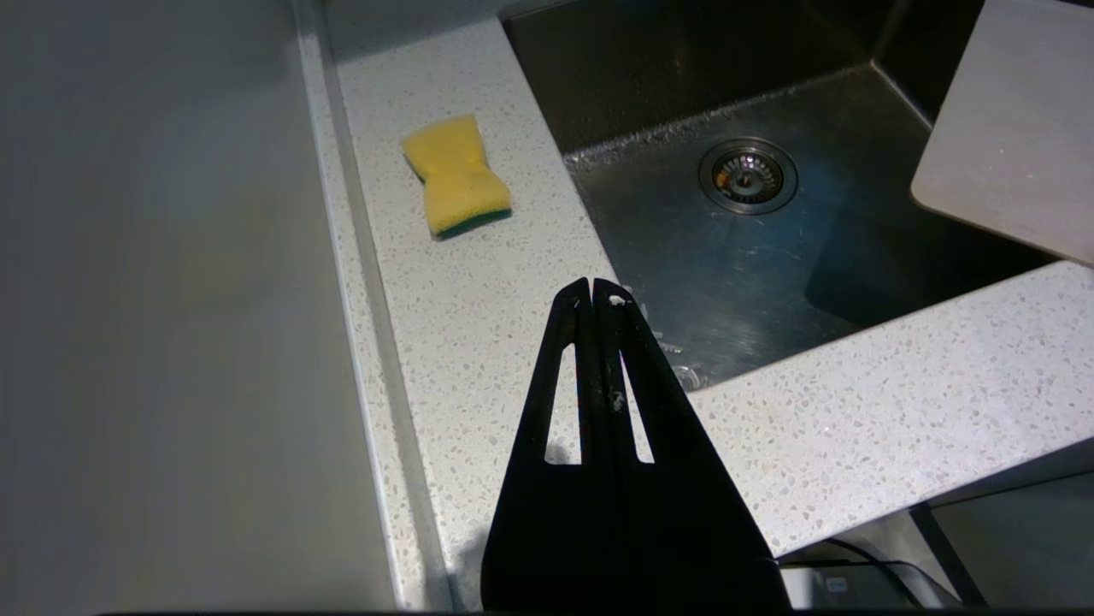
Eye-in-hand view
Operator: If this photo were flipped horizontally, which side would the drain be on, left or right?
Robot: left
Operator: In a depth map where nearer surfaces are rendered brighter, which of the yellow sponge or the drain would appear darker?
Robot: the drain
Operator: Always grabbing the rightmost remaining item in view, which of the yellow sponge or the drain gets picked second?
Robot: the yellow sponge
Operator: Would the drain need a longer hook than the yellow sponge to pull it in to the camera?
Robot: yes
